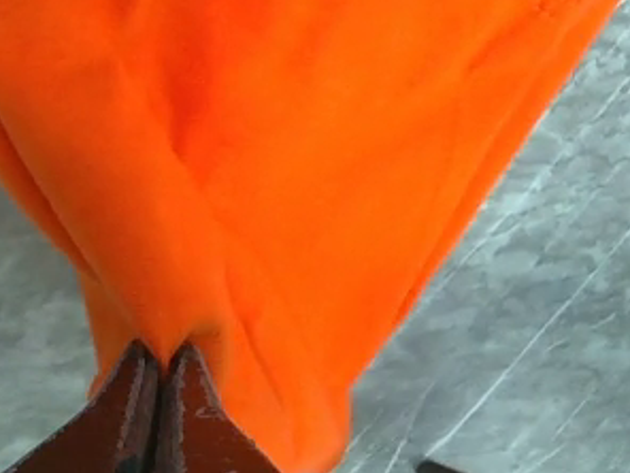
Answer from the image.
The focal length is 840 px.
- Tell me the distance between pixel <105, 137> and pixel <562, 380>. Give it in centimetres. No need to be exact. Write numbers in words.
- Twenty-nine centimetres.
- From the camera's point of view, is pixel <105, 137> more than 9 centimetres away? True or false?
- True.
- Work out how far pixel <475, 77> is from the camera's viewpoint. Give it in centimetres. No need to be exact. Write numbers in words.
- Twenty-six centimetres.
